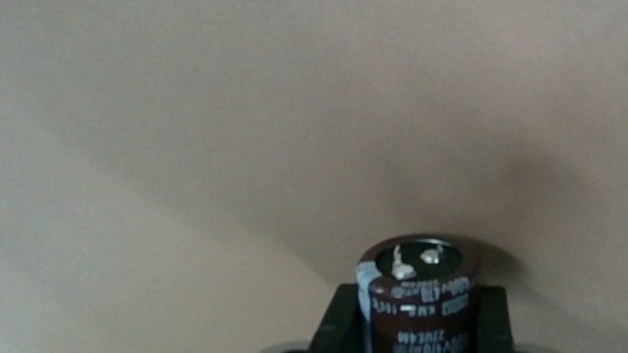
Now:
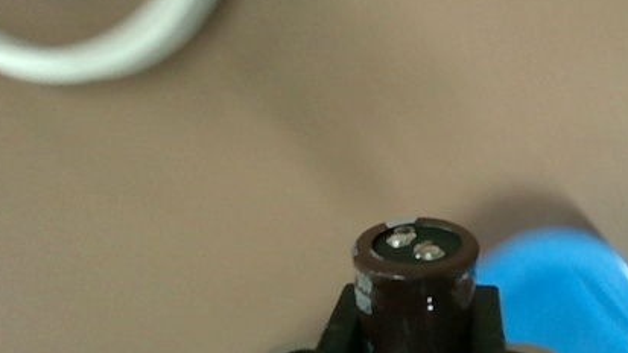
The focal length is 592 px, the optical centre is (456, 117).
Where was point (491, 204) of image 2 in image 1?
out of view
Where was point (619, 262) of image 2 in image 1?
out of view
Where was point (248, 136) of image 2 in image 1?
out of view
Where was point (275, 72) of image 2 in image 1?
out of view
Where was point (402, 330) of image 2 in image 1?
moved
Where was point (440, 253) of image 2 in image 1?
moved
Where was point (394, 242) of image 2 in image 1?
moved
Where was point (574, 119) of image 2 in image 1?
out of view
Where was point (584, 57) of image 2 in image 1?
out of view
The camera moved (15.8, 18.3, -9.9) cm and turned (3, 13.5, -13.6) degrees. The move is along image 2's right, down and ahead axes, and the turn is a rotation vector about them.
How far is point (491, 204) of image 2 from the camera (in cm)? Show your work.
Same point in image 1: out of view, so can't triangulate
Estimated depth ~ 27.2 cm
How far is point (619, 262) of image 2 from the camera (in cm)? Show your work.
Same point in image 1: out of view, so can't triangulate
Estimated depth ~ 23.8 cm
